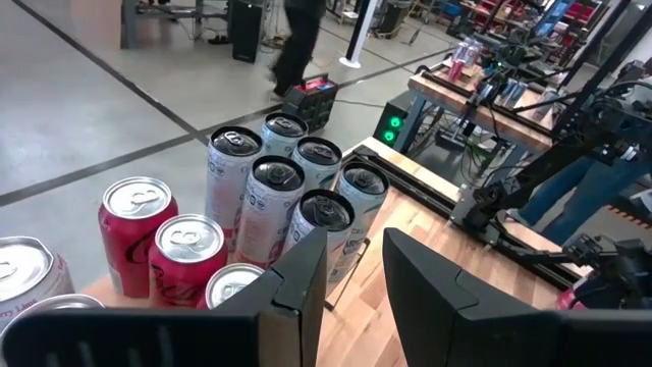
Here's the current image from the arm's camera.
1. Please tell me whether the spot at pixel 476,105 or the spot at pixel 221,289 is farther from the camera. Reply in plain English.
Of the spot at pixel 476,105 and the spot at pixel 221,289, the one sitting further away is the spot at pixel 476,105.
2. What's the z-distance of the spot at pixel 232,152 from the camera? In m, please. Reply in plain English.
From where the picture was taken, the spot at pixel 232,152 is about 0.333 m away.
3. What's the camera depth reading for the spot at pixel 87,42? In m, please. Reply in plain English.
The depth of the spot at pixel 87,42 is 2.799 m.
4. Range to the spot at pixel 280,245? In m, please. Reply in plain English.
From the lens, the spot at pixel 280,245 is about 0.362 m away.
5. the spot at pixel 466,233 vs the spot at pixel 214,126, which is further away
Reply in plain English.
Checking the spot at pixel 466,233 against the spot at pixel 214,126, the farther from the camera turns out to be the spot at pixel 214,126.
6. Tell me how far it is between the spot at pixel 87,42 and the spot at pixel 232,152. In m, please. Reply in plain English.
Between the spot at pixel 87,42 and the spot at pixel 232,152, the distance is 3.380 m.
